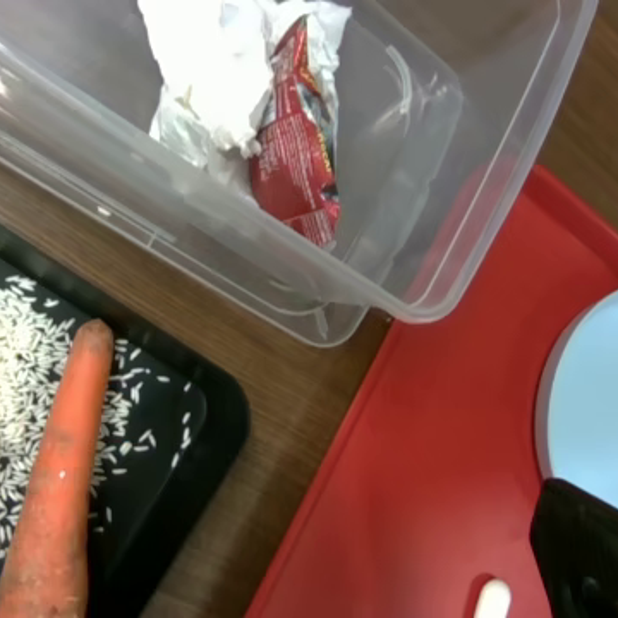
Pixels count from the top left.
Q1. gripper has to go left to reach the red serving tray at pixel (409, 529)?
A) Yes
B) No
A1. B

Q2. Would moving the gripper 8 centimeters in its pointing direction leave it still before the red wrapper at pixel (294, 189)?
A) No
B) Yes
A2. B

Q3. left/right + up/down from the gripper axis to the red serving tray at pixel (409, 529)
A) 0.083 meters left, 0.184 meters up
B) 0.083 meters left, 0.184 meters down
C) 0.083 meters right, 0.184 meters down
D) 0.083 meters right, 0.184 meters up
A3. C

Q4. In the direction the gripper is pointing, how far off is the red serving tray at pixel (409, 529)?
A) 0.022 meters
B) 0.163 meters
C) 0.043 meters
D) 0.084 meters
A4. B

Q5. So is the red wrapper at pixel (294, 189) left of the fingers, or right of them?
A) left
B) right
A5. B

